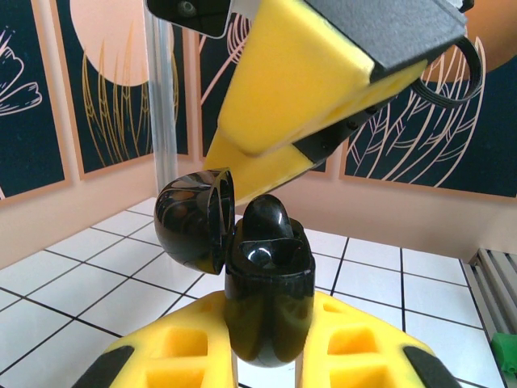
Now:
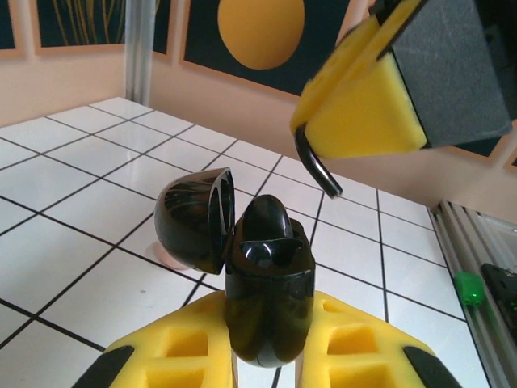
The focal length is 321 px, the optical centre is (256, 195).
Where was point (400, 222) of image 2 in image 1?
[426, 282]
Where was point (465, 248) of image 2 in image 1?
[508, 303]
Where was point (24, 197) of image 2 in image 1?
[65, 305]
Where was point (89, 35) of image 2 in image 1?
[122, 154]
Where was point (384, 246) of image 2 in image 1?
[407, 312]
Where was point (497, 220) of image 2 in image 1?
out of view
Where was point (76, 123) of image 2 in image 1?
[114, 228]
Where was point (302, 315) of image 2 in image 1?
on the gripper
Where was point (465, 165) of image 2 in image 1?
[493, 209]
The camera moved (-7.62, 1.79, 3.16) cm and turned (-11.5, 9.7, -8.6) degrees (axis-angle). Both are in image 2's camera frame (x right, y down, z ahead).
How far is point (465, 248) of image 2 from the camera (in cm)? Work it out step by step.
In image 1: (508, 303)
Lens distortion: small
Without the rotation = (508, 303) rotated by (11.5, -9.7, 8.6) degrees = (409, 255)
Parallax in x = 409 - 465 = -56 px
Pixels from centre = 409 - 256 = 153 px
Depth = (focal length × move right - pixels from centre × move ahead) / parallax = (321 × (-7.62) - 153 × 3.16) / (-56) = (-2446.02 - 483.48) / (-56) = -2929.5 / (-56) = 52.3 cm
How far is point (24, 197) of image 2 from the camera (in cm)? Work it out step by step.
In image 1: (65, 305)
Lens distortion: small
Without the rotation = (65, 305) rotated by (11.5, -9.7, 8.6) degrees = (-19, 210)
Parallax in x = -19 - 24 = -43 px
Pixels from centre = -19 - 256 = -275 px
Depth = (focal length × move right - pixels from centre × move ahead) / parallax = (321 × (-7.62) - (-275) × 3.16) / (-43) = (-2446.02 - (-869)) / (-43) = -1577.02 / (-43) = 36.7 cm
